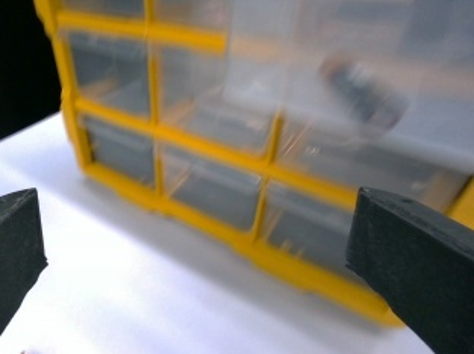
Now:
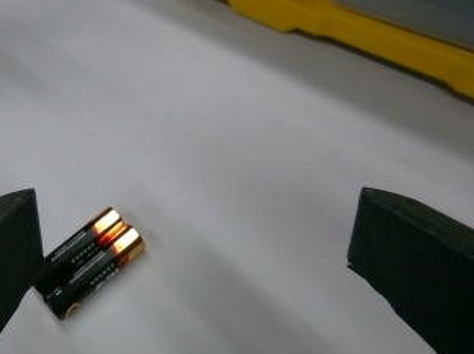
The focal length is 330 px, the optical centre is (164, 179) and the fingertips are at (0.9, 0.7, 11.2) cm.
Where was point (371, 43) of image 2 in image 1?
[192, 224]
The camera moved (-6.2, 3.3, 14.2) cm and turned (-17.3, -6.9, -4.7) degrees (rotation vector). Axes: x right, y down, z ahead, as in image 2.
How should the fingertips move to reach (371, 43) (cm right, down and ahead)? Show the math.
Match in image 1: (192, 224)
Lens distortion: small
With the camera's turn undone = (192, 224) rotated by (17.3, 6.9, 4.7) degrees = (233, 127)
Shift in x = 233 - 371 = -138 px
Pixels from centre = 233 - 164 = 69 px
Depth = (focal length * move right - pixels from centre * move ahead) / shift = (330 * (-6.2) - 69 * 14.2) / (-138) = (-2046 - 979.8) / (-138) = -3025.8 / (-138) = 21.9 cm
Right of the camera: about 13.9 cm
Down from the camera: about -9.2 cm
Offset = (right, down, depth) - fingertips = (13.9, -9.2, 21.9) - (0.9, 0.7, 11.2) = (13.0, -9.9, 10.7) cm
Between the fingers? no
